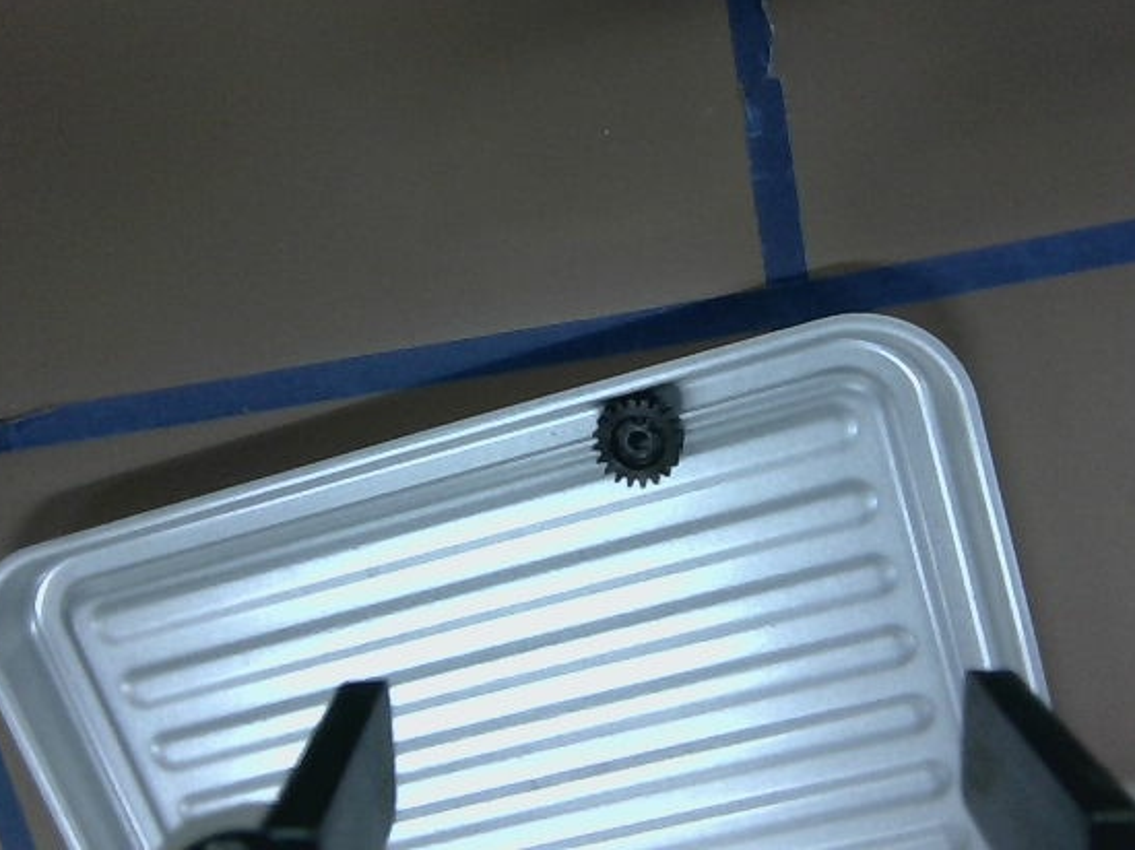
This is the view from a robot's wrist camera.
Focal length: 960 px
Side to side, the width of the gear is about 0.019 m.
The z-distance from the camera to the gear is 0.216 m.
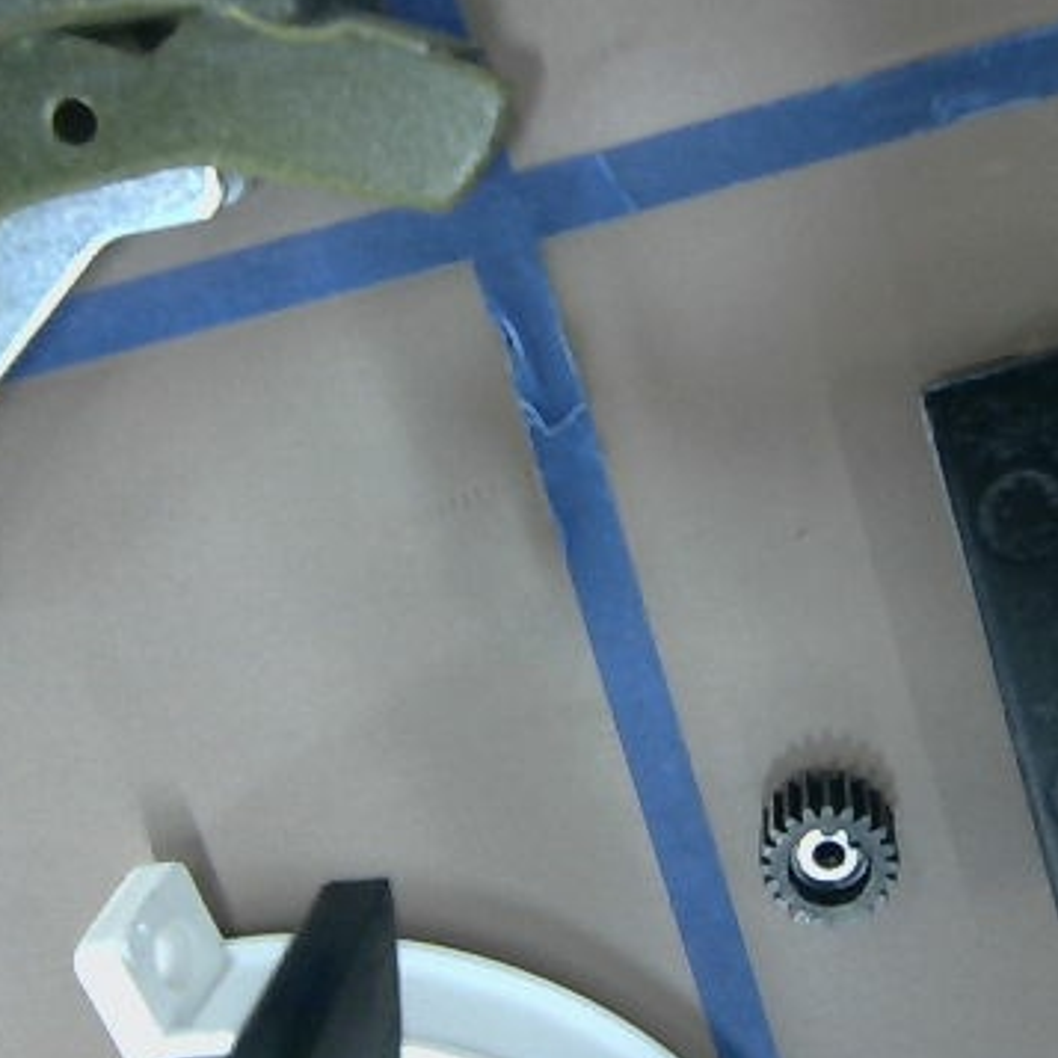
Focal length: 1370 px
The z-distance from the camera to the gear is 0.217 m.
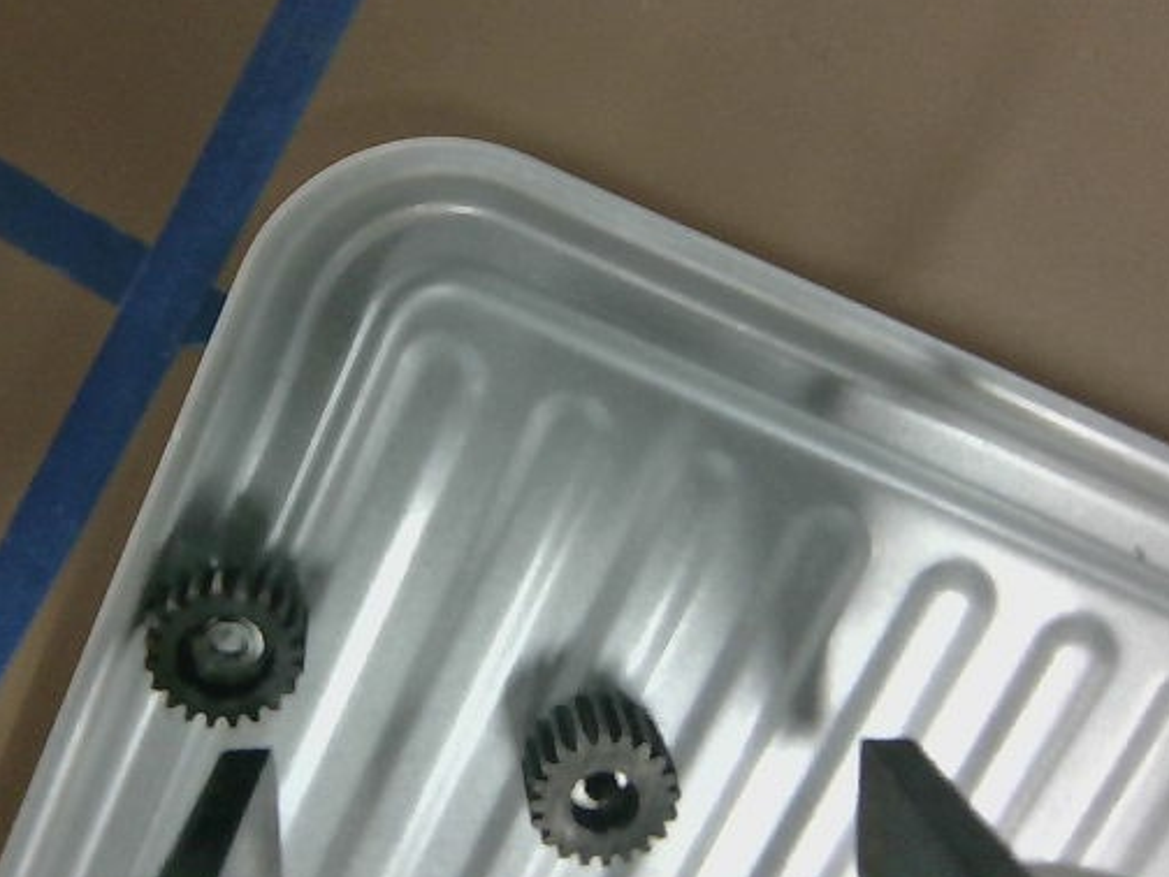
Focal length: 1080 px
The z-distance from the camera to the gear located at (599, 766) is 0.148 m.
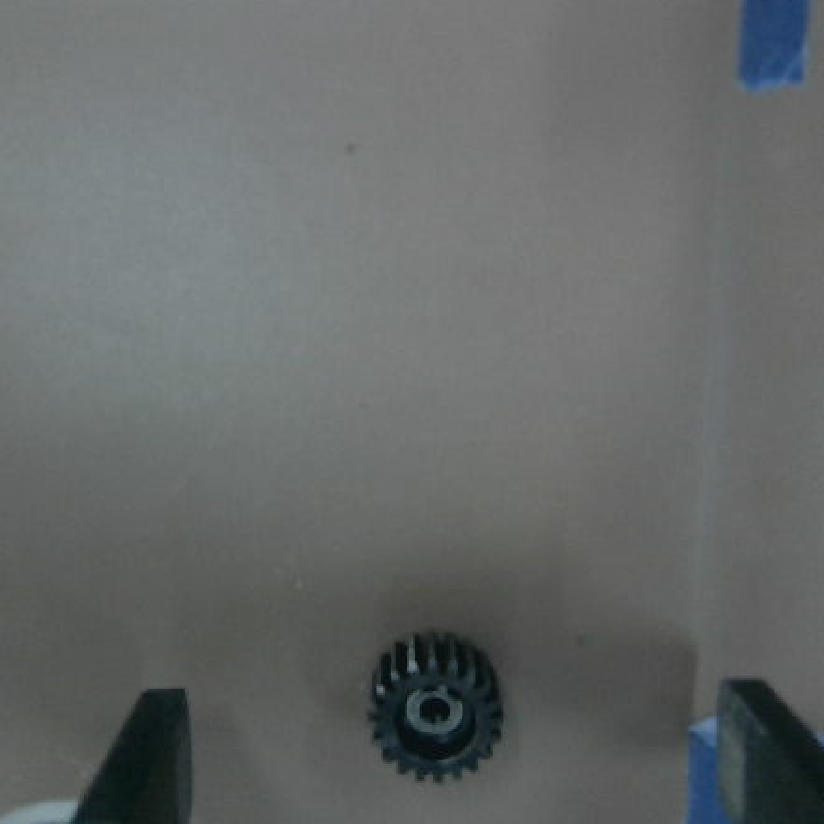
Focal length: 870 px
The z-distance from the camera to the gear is 0.144 m.
